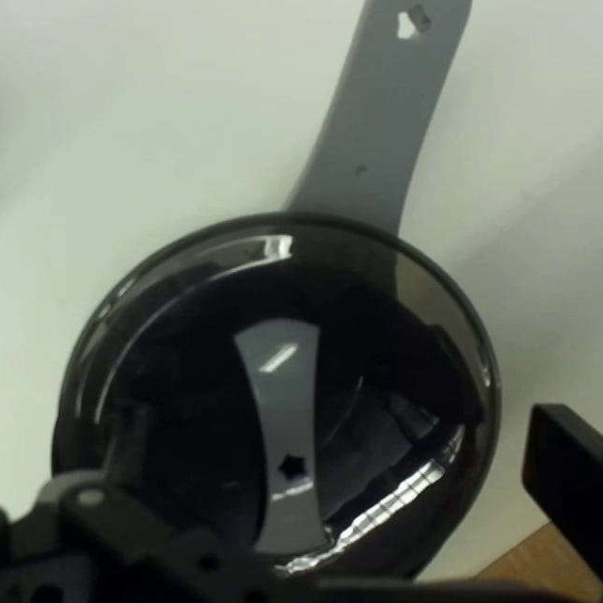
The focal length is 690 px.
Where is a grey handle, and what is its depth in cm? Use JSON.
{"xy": [354, 182], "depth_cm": 17.2}
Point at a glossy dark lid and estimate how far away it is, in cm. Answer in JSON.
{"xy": [278, 399], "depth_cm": 17.1}
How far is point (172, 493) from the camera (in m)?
0.176
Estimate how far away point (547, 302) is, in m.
0.260
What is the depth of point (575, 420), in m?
0.145
